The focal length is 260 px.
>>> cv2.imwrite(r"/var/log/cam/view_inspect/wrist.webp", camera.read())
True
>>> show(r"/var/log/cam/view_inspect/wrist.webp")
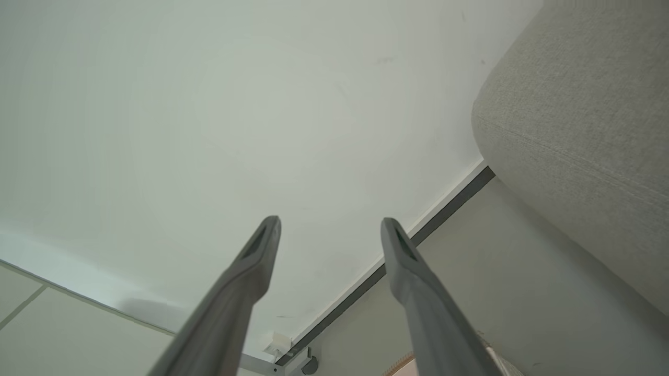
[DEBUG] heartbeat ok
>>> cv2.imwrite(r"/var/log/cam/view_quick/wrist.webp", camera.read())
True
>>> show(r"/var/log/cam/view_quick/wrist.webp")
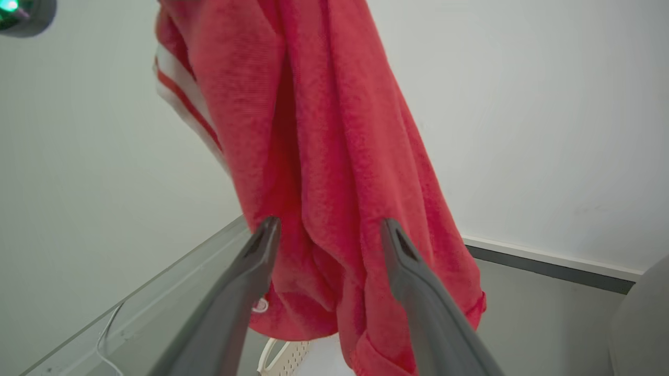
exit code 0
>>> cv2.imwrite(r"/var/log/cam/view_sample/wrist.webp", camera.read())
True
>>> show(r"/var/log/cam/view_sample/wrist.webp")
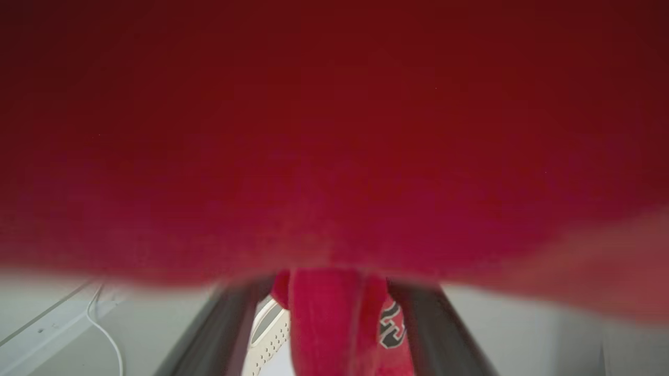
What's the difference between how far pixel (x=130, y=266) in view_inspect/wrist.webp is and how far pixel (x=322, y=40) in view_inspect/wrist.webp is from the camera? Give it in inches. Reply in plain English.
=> 13.0 inches behind.
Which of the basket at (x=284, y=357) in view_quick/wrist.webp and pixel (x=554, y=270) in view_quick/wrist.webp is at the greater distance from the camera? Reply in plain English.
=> Looks like pixel (x=554, y=270) in view_quick/wrist.webp.
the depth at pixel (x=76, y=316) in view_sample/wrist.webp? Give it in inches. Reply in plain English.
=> Maybe 18.8 inches.
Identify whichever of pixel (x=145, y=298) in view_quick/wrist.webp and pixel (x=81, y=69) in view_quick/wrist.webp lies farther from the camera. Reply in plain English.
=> Pixel (x=145, y=298) in view_quick/wrist.webp is the more distant one.
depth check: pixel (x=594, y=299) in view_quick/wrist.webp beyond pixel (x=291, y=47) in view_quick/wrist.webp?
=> Yes.
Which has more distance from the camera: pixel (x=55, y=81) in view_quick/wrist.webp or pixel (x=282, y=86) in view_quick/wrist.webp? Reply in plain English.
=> Pixel (x=55, y=81) in view_quick/wrist.webp is the farther one.
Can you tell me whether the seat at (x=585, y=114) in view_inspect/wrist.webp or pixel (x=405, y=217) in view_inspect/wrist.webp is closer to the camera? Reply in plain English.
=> Closer: the seat at (x=585, y=114) in view_inspect/wrist.webp
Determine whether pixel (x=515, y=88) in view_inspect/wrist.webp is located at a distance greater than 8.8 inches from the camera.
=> Yes.
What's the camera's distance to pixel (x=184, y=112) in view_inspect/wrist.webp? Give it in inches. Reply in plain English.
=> About 23.8 inches.
